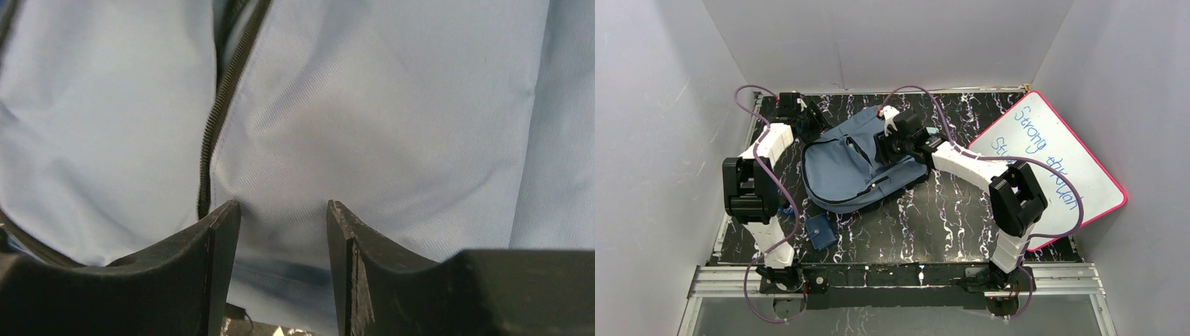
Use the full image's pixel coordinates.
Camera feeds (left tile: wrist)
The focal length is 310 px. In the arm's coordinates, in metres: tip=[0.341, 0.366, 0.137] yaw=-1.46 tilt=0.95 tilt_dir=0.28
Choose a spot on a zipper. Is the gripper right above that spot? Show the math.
Zipper: at (210, 133)
Going straight down, the gripper lands at: (281, 206)
Offset right in the image ≈ -0.033 m
Offset up in the image ≈ 0.036 m
Image right, in the arm's axes = (cos(yaw), sin(yaw)) = (cos(-1.46), sin(-1.46)) = (0.111, -0.994)
Image up, in the arm's axes = (-sin(yaw), cos(yaw)) = (0.994, 0.111)
Move = offset right · image right + offset up · image up = -0.033 · (0.111, -0.994) + 0.036 · (0.994, 0.111) = (0.032, 0.037) m
New position = tip + move = (0.341, 0.366) + (0.032, 0.037) = (0.373, 0.403) m
Length of the move = √(0.032² + 0.037²) = 0.049 m
Lined up (within 0.02 m)? 0.049 ≥ 0.02, so no
